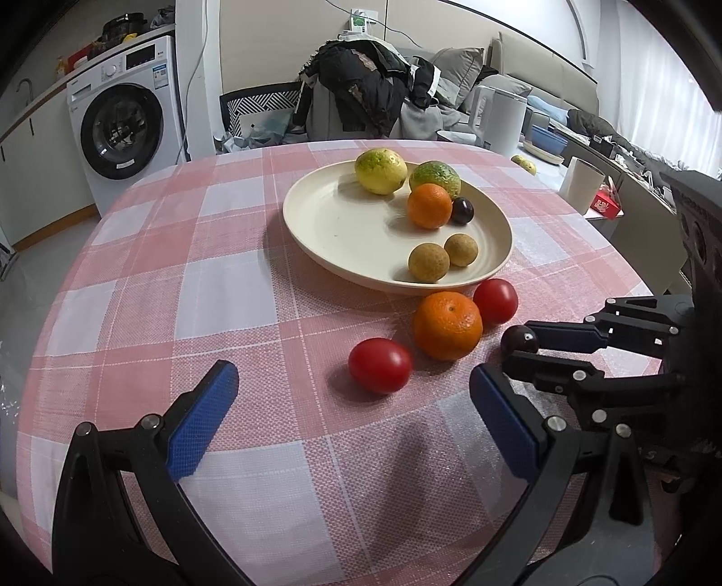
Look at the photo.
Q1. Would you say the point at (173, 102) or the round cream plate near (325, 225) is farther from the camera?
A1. The point at (173, 102)

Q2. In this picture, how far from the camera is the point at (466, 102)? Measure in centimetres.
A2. 125.8 centimetres

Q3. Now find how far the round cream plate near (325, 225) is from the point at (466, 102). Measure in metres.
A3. 1.580 metres

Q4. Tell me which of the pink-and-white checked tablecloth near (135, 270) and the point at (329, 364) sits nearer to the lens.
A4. The point at (329, 364)

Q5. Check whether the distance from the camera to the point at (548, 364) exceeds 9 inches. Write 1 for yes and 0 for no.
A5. 0

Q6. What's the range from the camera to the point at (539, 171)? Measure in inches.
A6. 28.2 inches

